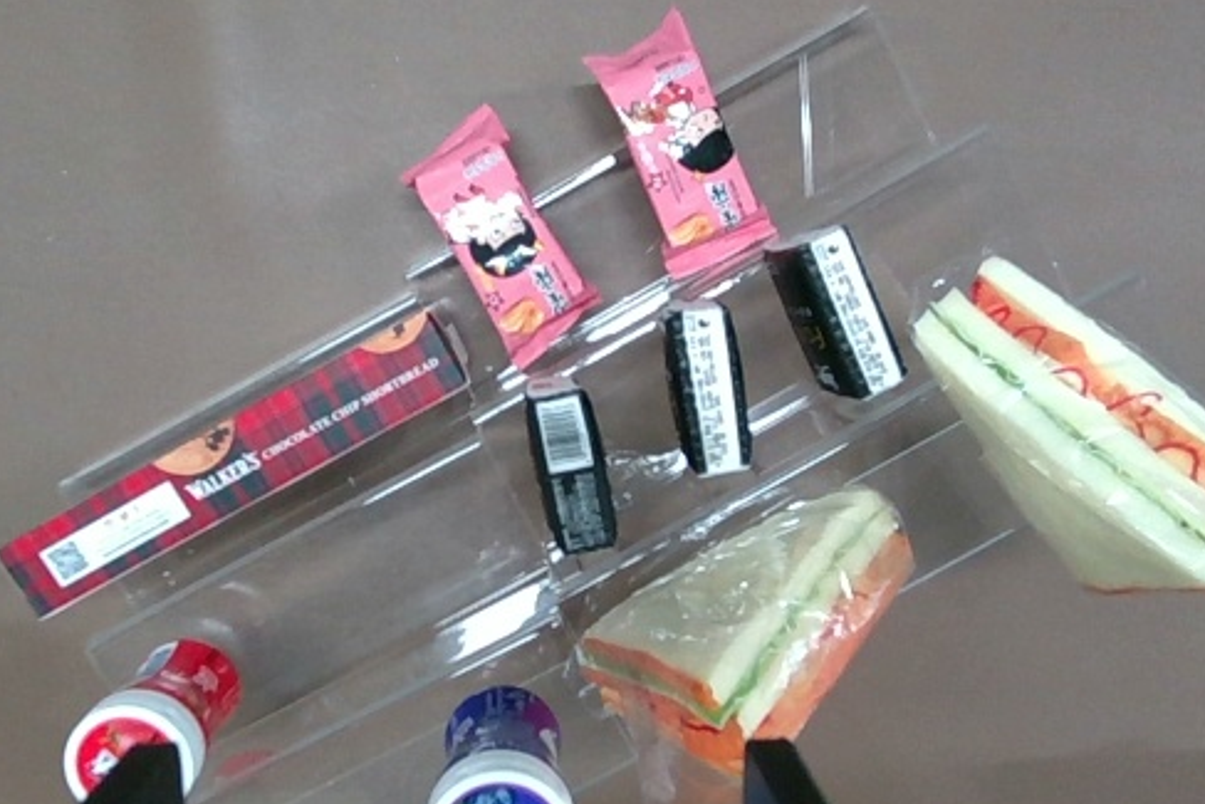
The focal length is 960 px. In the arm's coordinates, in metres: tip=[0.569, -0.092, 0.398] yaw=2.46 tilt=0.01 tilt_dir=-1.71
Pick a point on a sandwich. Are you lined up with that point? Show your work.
Sandwich: at (1146, 493)
Where the gripper would land: (524, 435)
Offset right in the image ≈ 0.219 m
Offset up in the image ≈ 0.004 m
Image right, in the arm's axes = (cos(yaw), sin(yaw)) = (cos(2.46), sin(2.46)) = (-0.777, 0.630)
Image up, in the arm's axes = (-sin(yaw), cos(yaw)) = (-0.630, -0.777)
Move = offset right × image right + offset up × image up = 0.219 × (-0.777, 0.630) + 0.004 × (-0.630, -0.777) = (-0.173, 0.135) m
Goal = tip + move = (0.569, -0.092) + (-0.173, 0.135) = (0.396, 0.043) m
Length of the move = √((-0.173)² + 0.135²) = 0.219 m
Lined up (within 0.02 m)? 0.219 ≥ 0.02, so no
